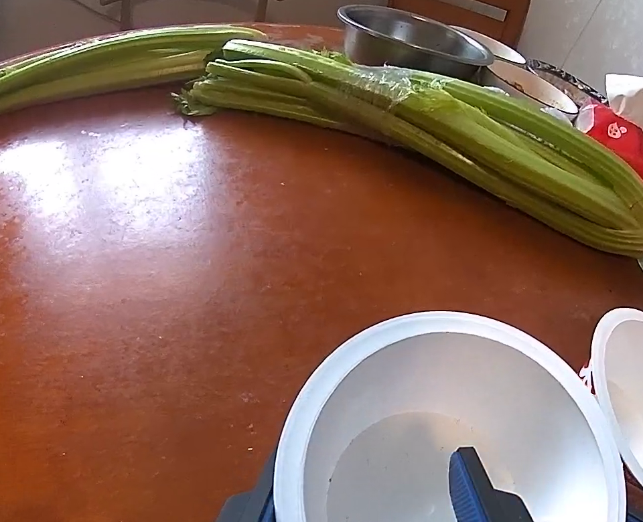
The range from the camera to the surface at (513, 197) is 11.1 in.
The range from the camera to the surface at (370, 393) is 4.8 in.
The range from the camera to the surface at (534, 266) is 10.1 in.
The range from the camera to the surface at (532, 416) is 4.8 in.
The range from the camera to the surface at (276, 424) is 6.2 in.
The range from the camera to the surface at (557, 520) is 3.9 in.
